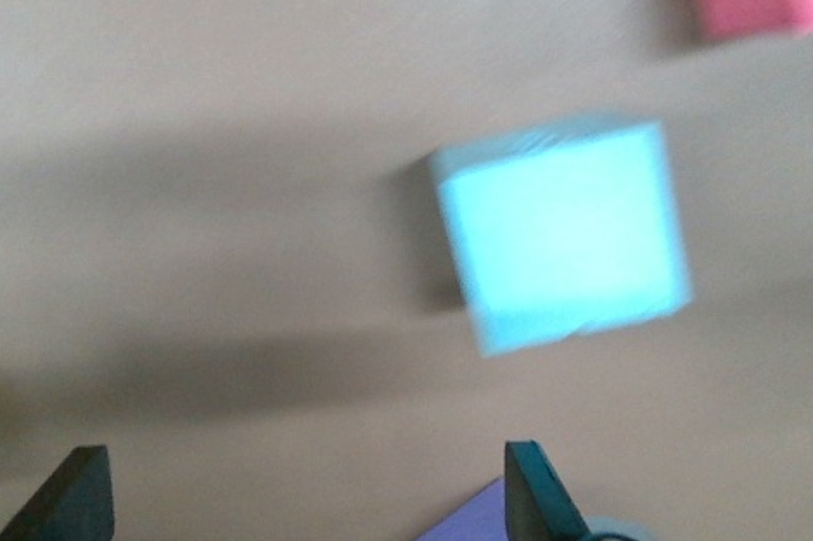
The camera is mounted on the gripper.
If the right half of the photo were blacked out, could you still see the blue block located at (559,211)?
1: yes
2: no
Answer:
2: no
With respect to the blue block located at (559,211), does a rightward slide of the gripper in the camera image move it away from it or toward it?
1: toward it
2: away from it
Answer:
1: toward it
